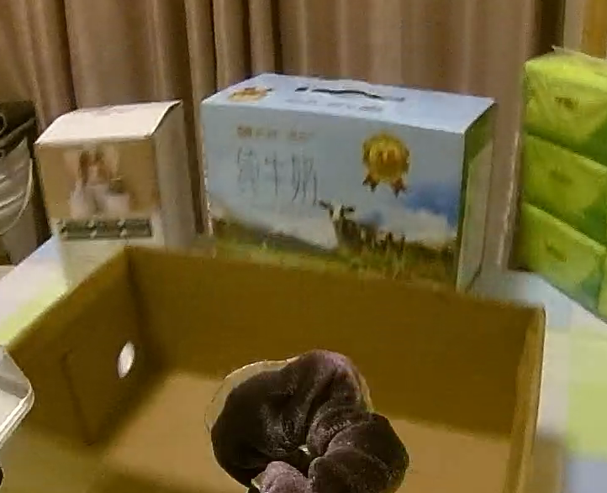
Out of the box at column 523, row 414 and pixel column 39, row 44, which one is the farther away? Pixel column 39, row 44
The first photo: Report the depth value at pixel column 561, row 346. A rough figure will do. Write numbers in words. Five hundred seventy-four millimetres
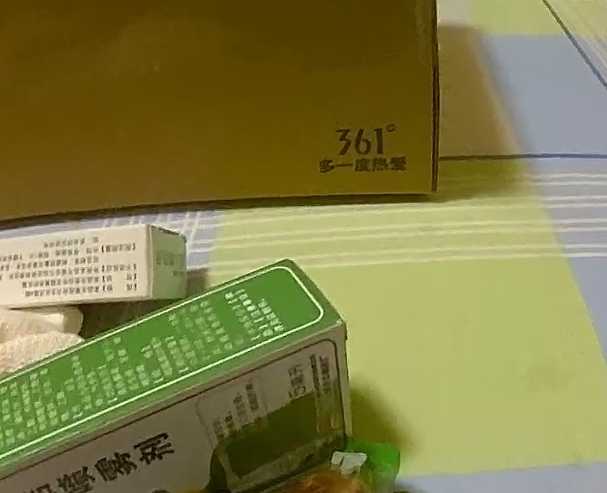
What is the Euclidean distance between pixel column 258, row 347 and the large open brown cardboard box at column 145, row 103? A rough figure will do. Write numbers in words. One hundred fifty-four millimetres
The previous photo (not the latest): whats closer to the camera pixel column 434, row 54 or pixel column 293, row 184 Pixel column 293, row 184
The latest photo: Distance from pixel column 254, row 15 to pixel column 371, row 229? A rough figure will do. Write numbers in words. One hundred two millimetres
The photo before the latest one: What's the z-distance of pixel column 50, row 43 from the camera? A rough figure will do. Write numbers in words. One thousand five hundred fifty-seven millimetres
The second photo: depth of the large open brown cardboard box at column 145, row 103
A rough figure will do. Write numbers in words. Two hundred sixty millimetres
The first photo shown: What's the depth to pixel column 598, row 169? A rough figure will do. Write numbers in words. Five hundred sixty-four millimetres
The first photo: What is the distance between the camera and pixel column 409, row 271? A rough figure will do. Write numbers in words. Six hundred one millimetres
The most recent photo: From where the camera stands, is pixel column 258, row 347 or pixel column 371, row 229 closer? Pixel column 258, row 347
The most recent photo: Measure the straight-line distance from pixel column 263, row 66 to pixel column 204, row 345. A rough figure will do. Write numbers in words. One hundred thirty-seven millimetres
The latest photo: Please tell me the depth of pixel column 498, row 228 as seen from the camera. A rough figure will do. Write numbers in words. Two hundred sixty-one millimetres
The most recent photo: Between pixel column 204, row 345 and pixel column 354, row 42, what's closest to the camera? Pixel column 204, row 345
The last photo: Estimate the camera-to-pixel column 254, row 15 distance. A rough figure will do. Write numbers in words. Two hundred thirty millimetres
